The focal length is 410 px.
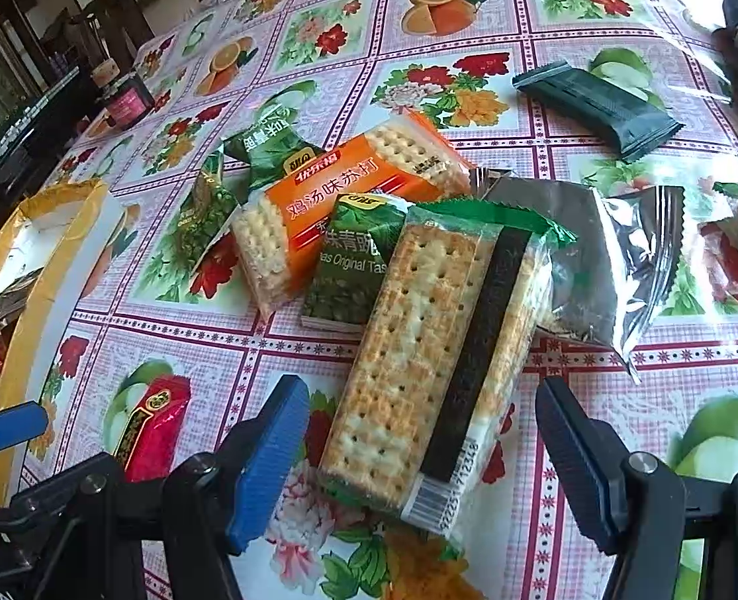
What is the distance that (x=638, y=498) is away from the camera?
0.194 ft

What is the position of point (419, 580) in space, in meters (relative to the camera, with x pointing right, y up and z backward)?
(0.013, -0.089, -0.106)

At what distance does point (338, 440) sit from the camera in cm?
11.9

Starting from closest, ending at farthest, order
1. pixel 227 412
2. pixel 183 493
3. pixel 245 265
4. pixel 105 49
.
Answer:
1. pixel 183 493
2. pixel 227 412
3. pixel 245 265
4. pixel 105 49

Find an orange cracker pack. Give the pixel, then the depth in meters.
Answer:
(327,188), 0.181 meters

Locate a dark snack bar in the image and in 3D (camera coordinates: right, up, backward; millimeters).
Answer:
[599, 108], at (119, 101, -172)

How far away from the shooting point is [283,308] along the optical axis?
0.583ft

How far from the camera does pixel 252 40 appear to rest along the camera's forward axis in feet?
1.202

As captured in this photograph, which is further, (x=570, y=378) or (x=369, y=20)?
(x=369, y=20)

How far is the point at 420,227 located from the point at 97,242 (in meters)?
0.259

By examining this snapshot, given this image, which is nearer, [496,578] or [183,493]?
[183,493]

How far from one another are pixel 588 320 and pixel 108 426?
22.0 centimetres

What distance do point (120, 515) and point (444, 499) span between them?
0.265 feet

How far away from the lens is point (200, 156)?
280 millimetres

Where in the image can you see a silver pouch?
(612, 257)

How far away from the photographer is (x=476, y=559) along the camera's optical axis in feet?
0.343

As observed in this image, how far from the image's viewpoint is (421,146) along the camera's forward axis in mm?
179

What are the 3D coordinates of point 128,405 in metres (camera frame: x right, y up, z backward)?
(-0.124, -0.055, -0.178)

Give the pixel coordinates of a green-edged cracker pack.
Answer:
(433, 363)

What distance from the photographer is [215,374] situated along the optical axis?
17.2 cm

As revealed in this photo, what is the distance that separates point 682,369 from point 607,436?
0.061m
